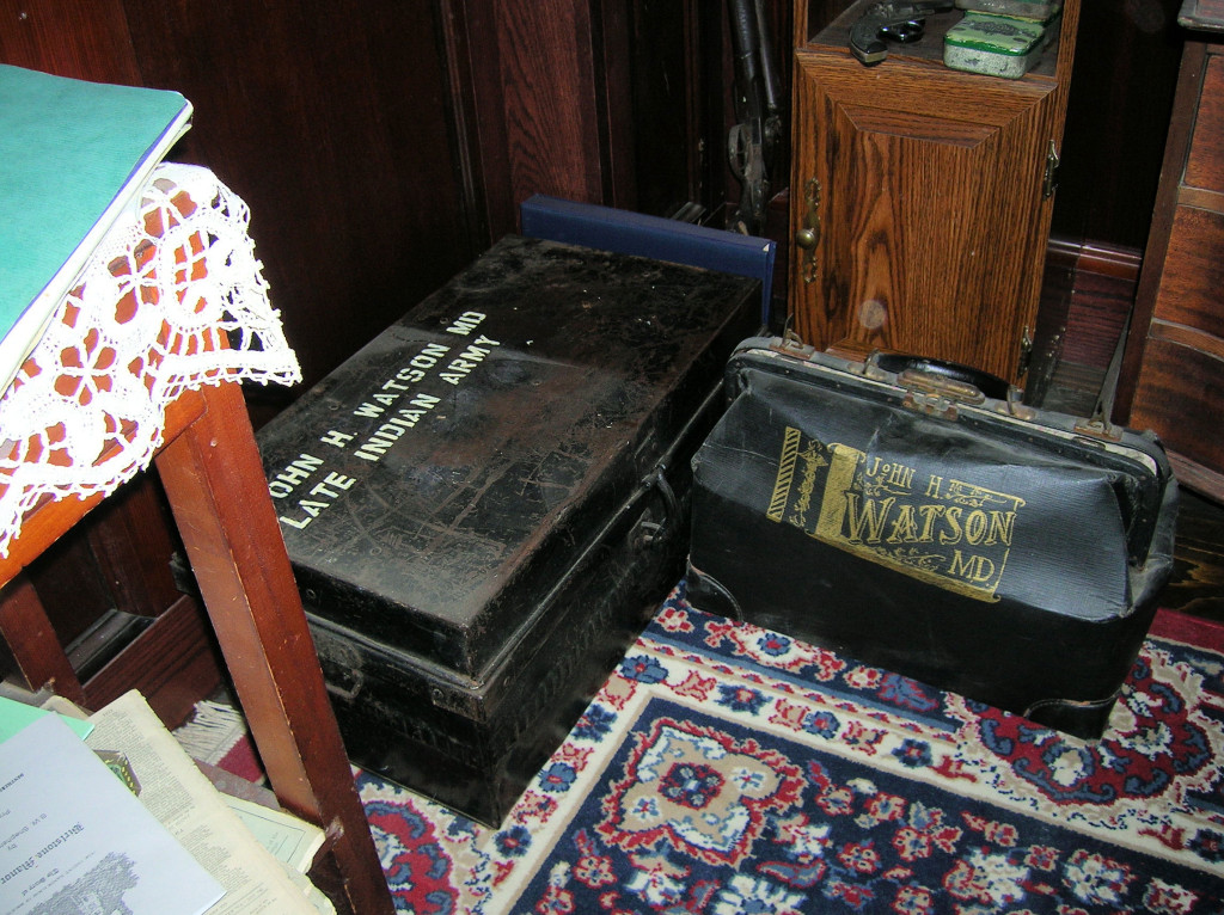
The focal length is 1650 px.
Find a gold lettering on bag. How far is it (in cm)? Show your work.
Position in the image: (895, 515)
Edge pixels: (777, 471), (1008, 554)
Apparent span = √((1008 - 777)² + (554 - 471)²) = 245 px
Real span ≈ 23.2 cm
Depth = focal length × real span / apparent span = 1650 × 23.2 / 245 = 156.2 cm
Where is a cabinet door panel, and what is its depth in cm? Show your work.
Position in the image: (919, 207)
Edge pixels: (900, 57), (941, 356)
Apparent span = √((941 - 900)² + (356 - 57)²) = 302 px
Real span ≈ 32.9 cm
Depth = focal length × real span / apparent span = 1650 × 32.9 / 302 = 179.8 cm
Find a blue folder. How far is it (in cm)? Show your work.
Position in the image: (652, 240)
Edge pixels: (519, 208), (771, 266)
Apparent span = √((771 - 519)² + (266 - 208)²) = 259 px
Real span ≈ 29.1 cm
Depth = focal length × real span / apparent span = 1650 × 29.1 / 259 = 185.4 cm
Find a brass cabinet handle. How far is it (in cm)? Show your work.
Position in the image: (809, 231)
Edge pixels: (807, 282), (813, 178)
Apparent span = √((813 - 807)² + (282 - 178)²) = 104 px
Real span ≈ 11.8 cm
Depth = focal length × real span / apparent span = 1650 × 11.8 / 104 = 187.2 cm
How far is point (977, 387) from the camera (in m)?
1.57
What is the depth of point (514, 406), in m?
1.61
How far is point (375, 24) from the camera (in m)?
1.71
